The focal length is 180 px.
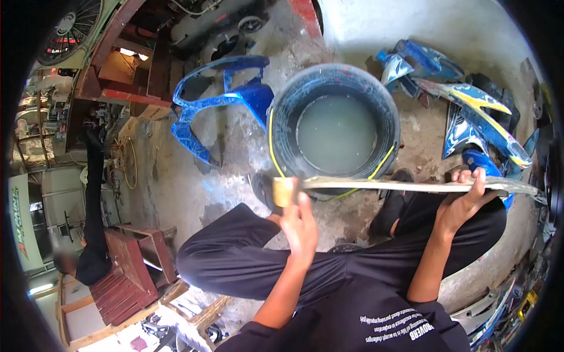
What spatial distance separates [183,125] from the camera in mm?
579

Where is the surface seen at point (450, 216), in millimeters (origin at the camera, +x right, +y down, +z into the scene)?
(252, 54, 185)

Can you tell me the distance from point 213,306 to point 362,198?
837 mm

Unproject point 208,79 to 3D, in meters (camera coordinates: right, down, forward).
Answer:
(-0.422, -0.559, 0.810)

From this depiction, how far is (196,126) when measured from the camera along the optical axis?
90.9 centimetres

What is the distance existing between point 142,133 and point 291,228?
60.74 inches

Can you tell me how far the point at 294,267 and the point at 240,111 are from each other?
0.699m

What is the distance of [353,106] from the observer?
0.510m

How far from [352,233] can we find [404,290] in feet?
1.253

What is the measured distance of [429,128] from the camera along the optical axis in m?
0.498

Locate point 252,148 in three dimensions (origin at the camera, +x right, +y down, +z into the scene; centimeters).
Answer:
(-14.5, -14.7, 77.7)

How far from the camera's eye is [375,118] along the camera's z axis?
0.467 meters

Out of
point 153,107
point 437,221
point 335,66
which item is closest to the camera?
point 437,221

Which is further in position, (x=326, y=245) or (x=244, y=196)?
(x=244, y=196)

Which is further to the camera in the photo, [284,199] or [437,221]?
[284,199]

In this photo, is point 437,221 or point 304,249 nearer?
point 437,221

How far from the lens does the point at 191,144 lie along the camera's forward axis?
0.661 metres

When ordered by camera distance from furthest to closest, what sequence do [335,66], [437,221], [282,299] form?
[335,66] > [282,299] > [437,221]

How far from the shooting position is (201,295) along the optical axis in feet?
3.576

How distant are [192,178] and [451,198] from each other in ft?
3.590

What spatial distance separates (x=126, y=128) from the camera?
1250mm

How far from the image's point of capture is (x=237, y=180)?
833 mm

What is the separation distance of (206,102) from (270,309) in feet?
1.923
